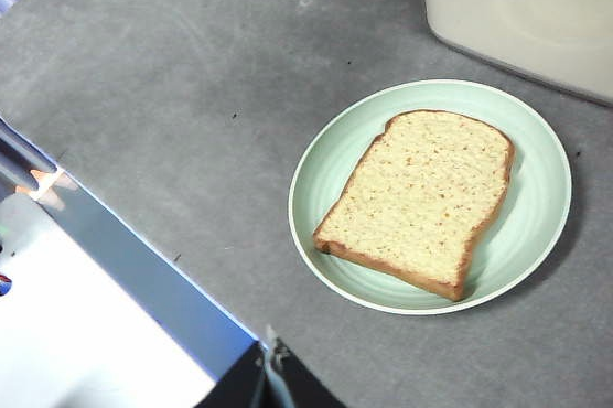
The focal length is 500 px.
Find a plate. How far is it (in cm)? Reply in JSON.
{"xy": [523, 235], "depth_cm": 34.9}
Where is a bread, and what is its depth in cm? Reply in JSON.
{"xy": [426, 189], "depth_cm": 36.7}
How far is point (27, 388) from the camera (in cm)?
44.2
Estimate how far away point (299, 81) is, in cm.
48.4
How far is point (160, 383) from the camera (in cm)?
40.3
